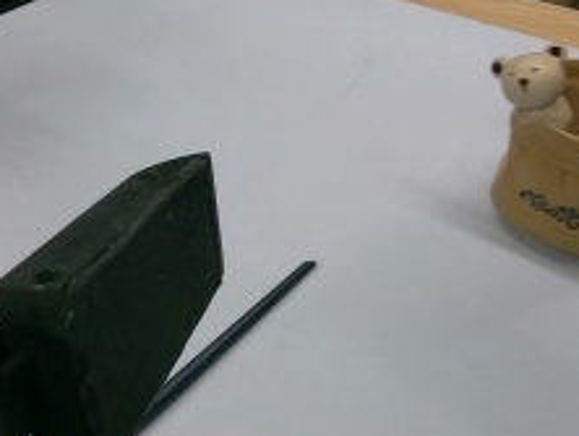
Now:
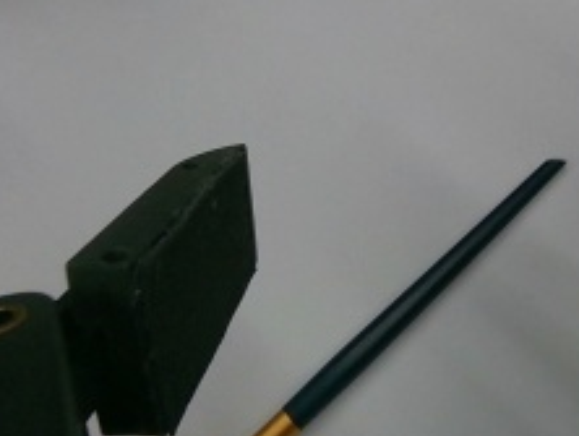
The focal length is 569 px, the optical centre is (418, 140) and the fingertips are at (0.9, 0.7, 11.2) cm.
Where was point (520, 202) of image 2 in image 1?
[277, 296]
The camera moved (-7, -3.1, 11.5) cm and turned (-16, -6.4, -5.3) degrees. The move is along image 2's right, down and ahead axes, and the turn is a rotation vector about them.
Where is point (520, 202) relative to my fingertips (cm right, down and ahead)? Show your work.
Match in image 1: (277, 296)
Lens distortion: small
Without the rotation = (277, 296) rotated by (16, 6.4, 5.3) degrees = (341, 122)
Disparity in x = 341 - 520 = -179 px
Pixels from centre = 341 - 418 = -77 px
Depth = (focal length * move right - pixels from centre * move ahead) / disparity = (569 * (-7) - (-77) * 11.5) / (-179) = (-3983 - (-885.5)) / (-179) = -3097.5 / (-179) = 17.3 cm
Right of the camera = (x - centre x) * depth / focal length = (520 - 418) * 17.3 / 569 = 3.1 cm
Down from the camera = (y - centre y) * depth / focal length = (202 - 140) * 17.3 / 569 = 1.9 cm
From the fingertips = (right, down, depth) - fingertips = (3.1, 1.9, 17.3) - (0.9, 0.7, 11.2) = (2.2, 1.2, 6.1) cm
Between the fingers? no
